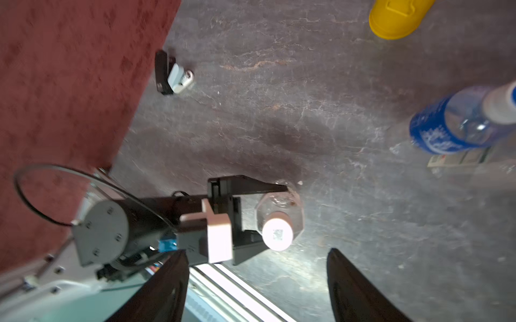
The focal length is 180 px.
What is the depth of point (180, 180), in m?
0.468
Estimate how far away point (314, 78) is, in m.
0.397
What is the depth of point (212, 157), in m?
0.448
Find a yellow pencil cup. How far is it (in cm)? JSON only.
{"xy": [396, 17], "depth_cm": 31.5}
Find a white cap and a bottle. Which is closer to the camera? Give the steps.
White cap: at (278, 229), depth ≈ 17.3 cm
Bottle: at (450, 132), depth ≈ 19.3 cm
Depths: 17.3 < 19.3
Closer: white cap
